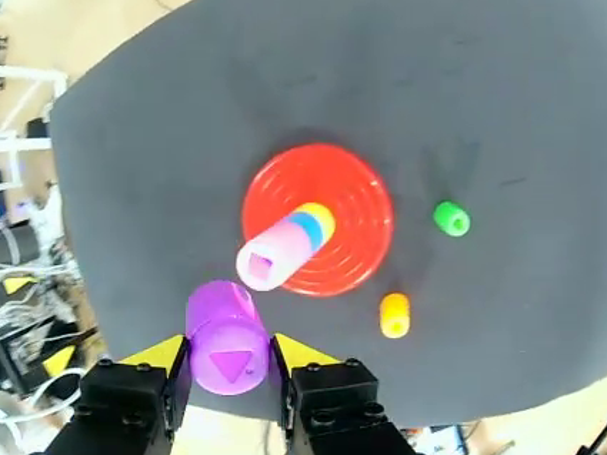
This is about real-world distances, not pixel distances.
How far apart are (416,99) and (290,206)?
18.6cm

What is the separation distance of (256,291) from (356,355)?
0.16m

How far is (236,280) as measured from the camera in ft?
1.30

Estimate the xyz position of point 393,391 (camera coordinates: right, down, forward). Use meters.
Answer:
(0.137, 0.225, 0.368)

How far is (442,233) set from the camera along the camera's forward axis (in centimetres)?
31.5

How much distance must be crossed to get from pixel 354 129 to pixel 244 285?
0.793 feet

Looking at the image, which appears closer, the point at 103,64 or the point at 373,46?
the point at 373,46

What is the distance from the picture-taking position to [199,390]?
0.47 m

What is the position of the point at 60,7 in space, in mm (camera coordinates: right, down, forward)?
(-1609, -1642, 1186)

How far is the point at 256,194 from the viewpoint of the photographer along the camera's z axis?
34.1cm

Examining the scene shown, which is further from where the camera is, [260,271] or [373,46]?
[373,46]

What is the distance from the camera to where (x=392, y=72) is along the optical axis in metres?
0.29

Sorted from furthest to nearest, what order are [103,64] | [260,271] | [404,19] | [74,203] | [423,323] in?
[74,203] > [103,64] > [423,323] > [404,19] > [260,271]

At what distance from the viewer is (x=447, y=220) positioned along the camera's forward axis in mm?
269

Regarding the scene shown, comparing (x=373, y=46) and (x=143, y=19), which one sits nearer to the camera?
(x=373, y=46)

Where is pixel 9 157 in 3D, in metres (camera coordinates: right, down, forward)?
(-2.548, -0.661, 1.666)

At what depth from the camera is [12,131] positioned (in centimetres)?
154.5

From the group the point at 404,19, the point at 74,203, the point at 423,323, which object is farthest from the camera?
the point at 74,203

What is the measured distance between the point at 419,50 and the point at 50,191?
216.4cm

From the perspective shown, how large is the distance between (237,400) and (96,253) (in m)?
0.38

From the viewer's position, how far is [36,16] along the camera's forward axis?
125.5 centimetres

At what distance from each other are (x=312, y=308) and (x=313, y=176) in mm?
167

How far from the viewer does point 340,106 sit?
0.32 m
